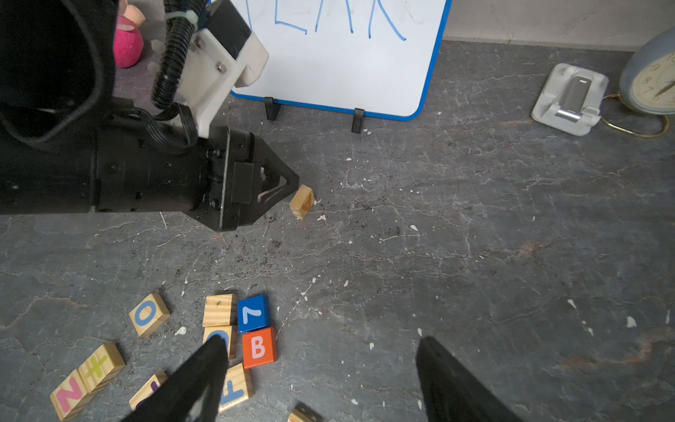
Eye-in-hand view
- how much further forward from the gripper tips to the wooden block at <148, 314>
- 120 mm more.
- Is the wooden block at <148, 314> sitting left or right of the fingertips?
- Left, that's it.
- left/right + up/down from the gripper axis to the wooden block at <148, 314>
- Move 195 mm to the left and 122 mm down.
